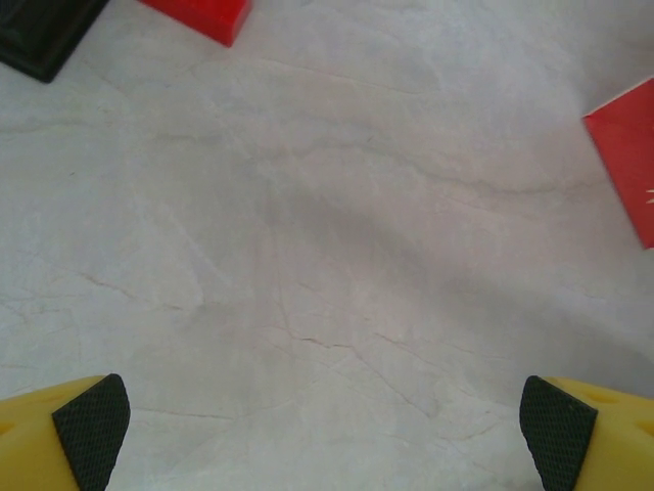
From the fingertips, how would one move along the gripper's axes to arrive at the small red block seen at (219,19)?
Answer: 2.2 inches left; 3.5 inches up; 7.0 inches forward
